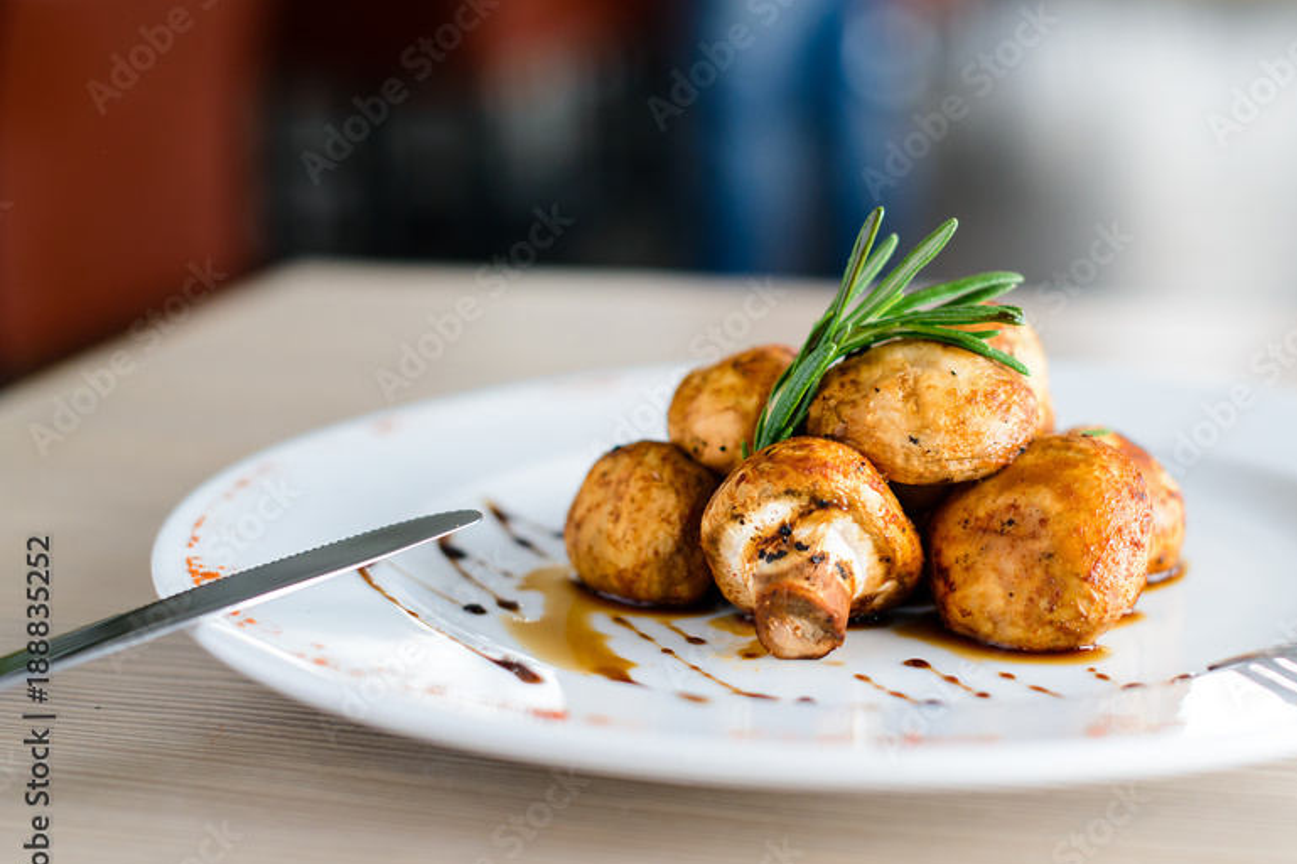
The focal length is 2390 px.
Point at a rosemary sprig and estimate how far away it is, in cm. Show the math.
Position in the image: (889, 321)
Endpoints: (758, 419), (1017, 274)
Size in pixels = sqrt((1017 - 758)^2 + (419 - 274)^2) = 297 px
Actual size ≈ 5.8 cm
Distance = focal length * actual size / size in pixels = 2390 * 5.8 / 297 = 46.7 cm
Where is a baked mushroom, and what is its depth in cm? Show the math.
Position in the image: (1044, 547)
Endpoints: (943, 620), (1140, 478)
Size in pixels = sqrt((1140 - 943)^2 + (620 - 478)^2) = 243 px
Actual size ≈ 4.5 cm
Distance = focal length * actual size / size in pixels = 2390 * 4.5 / 243 = 44.3 cm
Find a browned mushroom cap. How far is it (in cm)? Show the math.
Position in the image: (926, 410)
Endpoints: (815, 400), (1038, 421)
Size in pixels = sqrt((1038 - 815)^2 + (421 - 400)^2) = 224 px
Actual size ≈ 4.2 cm
Distance = focal length * actual size / size in pixels = 2390 * 4.2 / 224 = 44.8 cm
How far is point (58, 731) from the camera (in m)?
0.433
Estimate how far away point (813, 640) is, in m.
0.432
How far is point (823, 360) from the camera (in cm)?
46.2
